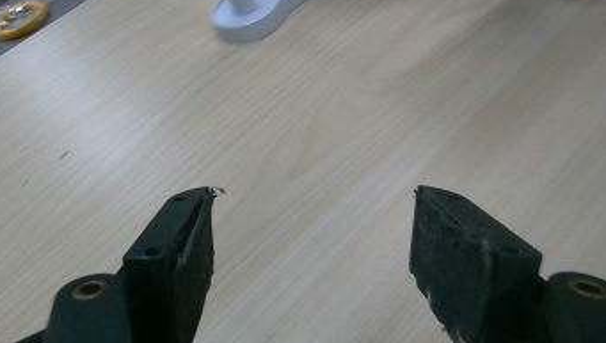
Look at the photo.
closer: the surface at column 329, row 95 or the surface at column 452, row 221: the surface at column 452, row 221
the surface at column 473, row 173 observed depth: 20 cm
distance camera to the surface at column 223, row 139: 25 cm
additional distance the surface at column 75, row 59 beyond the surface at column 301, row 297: 14 cm
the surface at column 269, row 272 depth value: 20 cm
